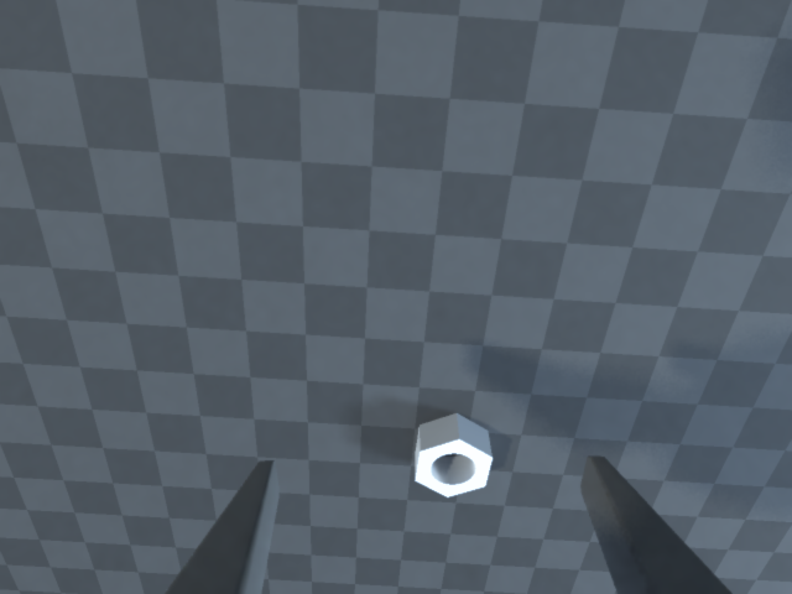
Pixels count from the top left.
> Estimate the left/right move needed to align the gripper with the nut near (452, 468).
right 1.5 centimeters
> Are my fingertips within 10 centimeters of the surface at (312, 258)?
yes
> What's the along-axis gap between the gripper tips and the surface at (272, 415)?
7.5 centimeters
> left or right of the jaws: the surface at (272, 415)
left
